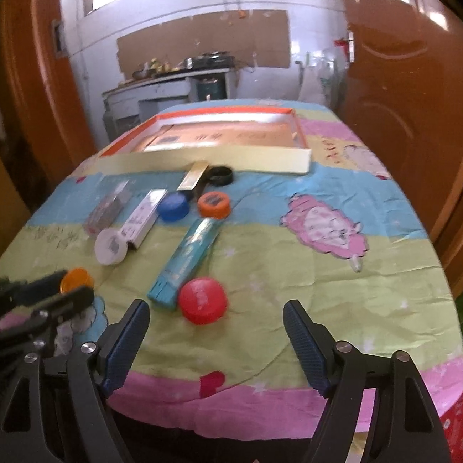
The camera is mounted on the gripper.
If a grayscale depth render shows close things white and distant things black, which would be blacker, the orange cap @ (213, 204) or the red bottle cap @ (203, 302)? the orange cap
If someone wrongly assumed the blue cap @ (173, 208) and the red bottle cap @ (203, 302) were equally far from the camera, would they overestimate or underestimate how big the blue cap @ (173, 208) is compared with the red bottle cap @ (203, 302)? underestimate
